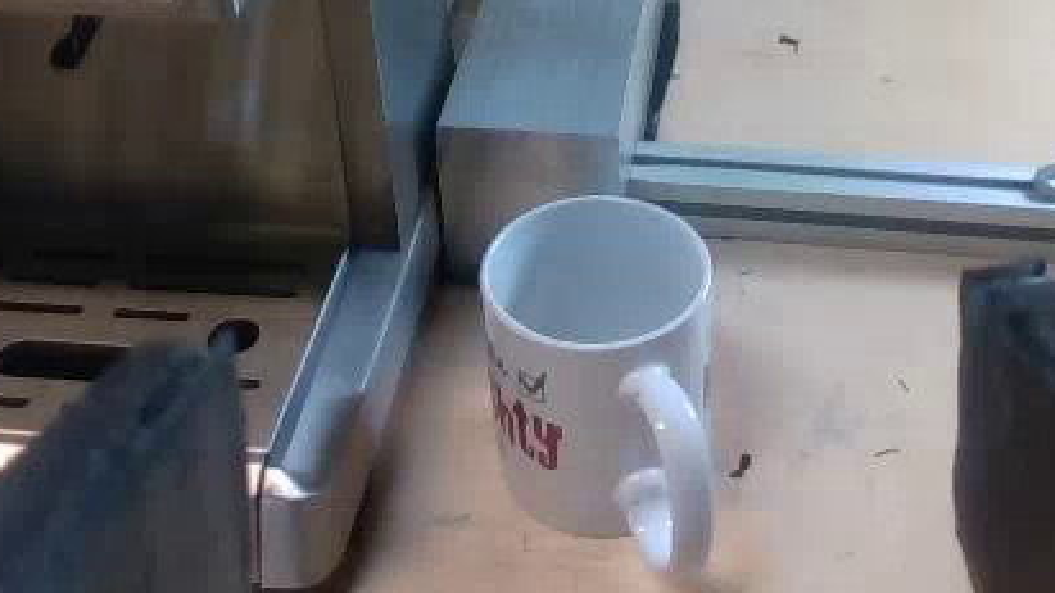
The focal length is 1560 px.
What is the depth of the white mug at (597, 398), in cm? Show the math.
Actual size ≈ 12.0 cm
Edge pixels: (595, 198), (599, 534)
Size in the image = √((599 − 595)² + (534 − 198)²) = 336 px
Distance from the camera = focal length × actual size / size in the image = 1560 × 12.0 / 336 = 55.7 cm
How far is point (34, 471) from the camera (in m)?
0.09
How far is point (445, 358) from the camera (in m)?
0.65
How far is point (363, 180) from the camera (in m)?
0.61
